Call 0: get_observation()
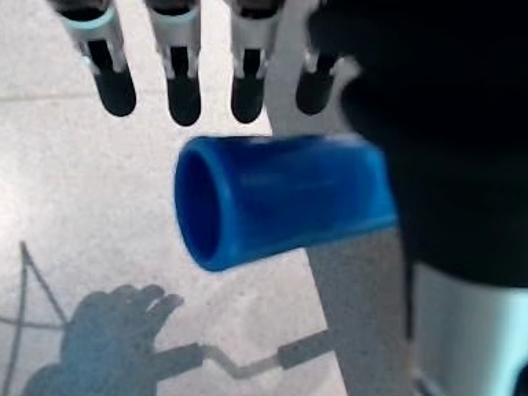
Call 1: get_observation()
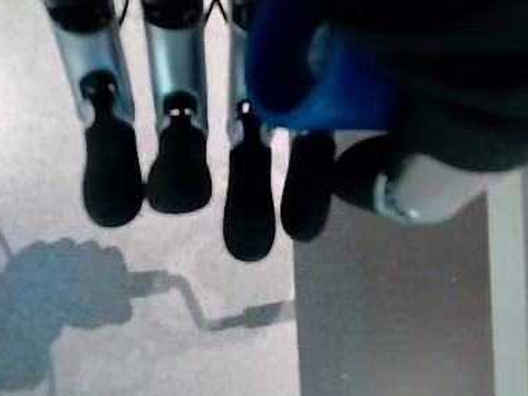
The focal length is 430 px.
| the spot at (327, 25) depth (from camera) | 2.9 in |
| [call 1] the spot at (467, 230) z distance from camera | 24.5 in |
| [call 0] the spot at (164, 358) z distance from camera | 14.2 in |
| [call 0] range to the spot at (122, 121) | 16.4 in |
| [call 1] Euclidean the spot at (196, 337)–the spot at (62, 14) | 13.5 in |
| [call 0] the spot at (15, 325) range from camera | 12.4 in |
